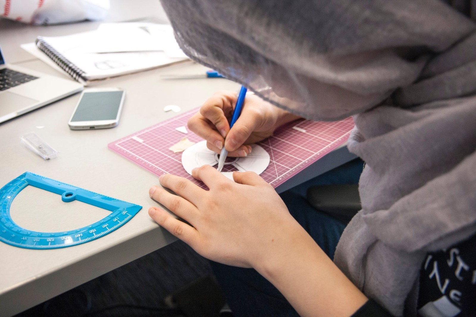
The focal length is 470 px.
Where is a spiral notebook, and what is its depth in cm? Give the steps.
Position in the image: (112, 51)
Edge pixels: (44, 55), (178, 46)
Apparent size = √((178 - 44)² + (55 - 46)²) = 134 px
Actual size ≈ 23.6 cm
Depth = focal length × actual size / apparent size = 470 × 23.6 / 134 = 82.8 cm
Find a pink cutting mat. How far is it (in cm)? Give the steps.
Position in the image: (279, 147)
Edge pixels: (112, 149), (346, 139)
Apparent size = √((346 - 112)² + (149 - 139)²) = 234 px
Actual size ≈ 27.8 cm
Depth = focal length × actual size / apparent size = 470 × 27.8 / 234 = 55.8 cm
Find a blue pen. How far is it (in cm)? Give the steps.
Position in the image: (233, 122)
Edge pixels: (218, 171), (244, 86)
Apparent size = √((244 - 218)² + (171 - 86)²) = 89 px
Actual size ≈ 10.3 cm
Depth = focal length × actual size / apparent size = 470 × 10.3 / 89 = 54.4 cm
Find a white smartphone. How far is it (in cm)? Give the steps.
Position in the image: (97, 109)
Edge pixels: (69, 125), (125, 93)
Apparent size = √((125 - 69)² + (125 - 93)²) = 64 px
Actual size ≈ 8.5 cm
Depth = focal length × actual size / apparent size = 470 × 8.5 / 64 = 62.4 cm
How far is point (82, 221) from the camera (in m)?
0.447
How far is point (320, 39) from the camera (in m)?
0.352
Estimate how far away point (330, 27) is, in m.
0.345
